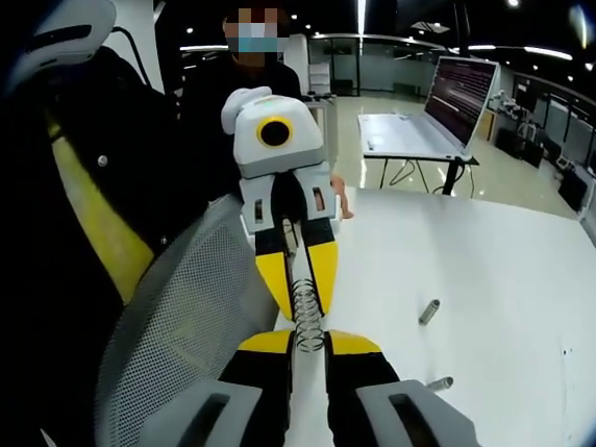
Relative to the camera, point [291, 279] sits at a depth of 5.9 inches.
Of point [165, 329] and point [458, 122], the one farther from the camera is point [458, 122].
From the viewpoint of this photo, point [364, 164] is 96.1 inches away.
